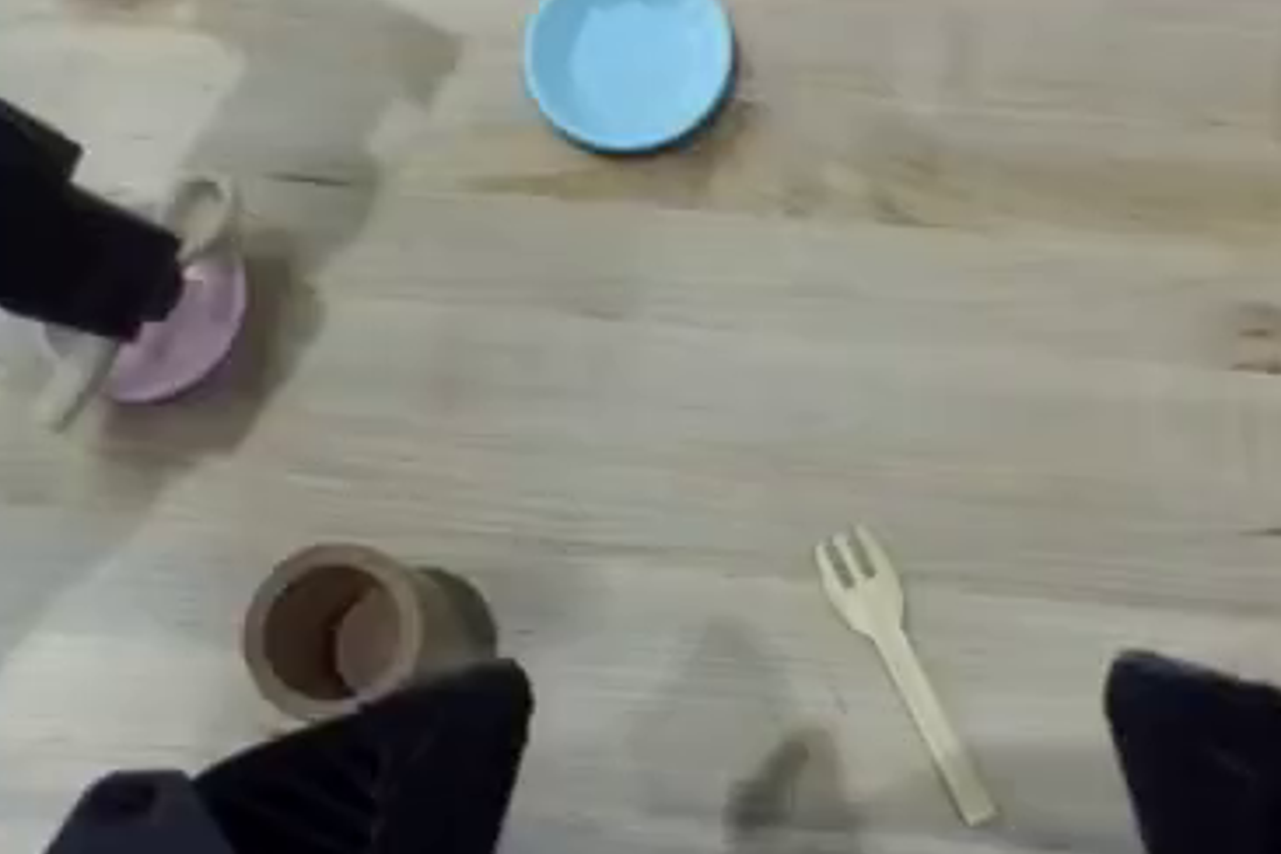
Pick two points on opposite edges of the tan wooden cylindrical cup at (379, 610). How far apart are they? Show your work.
True span ≈ 8.3 cm
Endpoints: (247, 659), (464, 579)
Span in pixels = √((464 - 247)² + (659 - 579)²) = 231 px
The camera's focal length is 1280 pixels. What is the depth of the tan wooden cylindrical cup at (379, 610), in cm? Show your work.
Distance from the camera = focal length × true span / span in pixels = 1280 × 8.3 / 231 = 46.0 cm
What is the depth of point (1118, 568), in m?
0.457
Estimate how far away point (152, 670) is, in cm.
46.3
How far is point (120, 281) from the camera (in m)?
0.381
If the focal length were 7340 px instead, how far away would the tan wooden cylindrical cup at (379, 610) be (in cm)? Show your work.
Distance from the camera = focal length × true span / span in pixels = 7340 × 8.3 / 231 = 263.7 cm
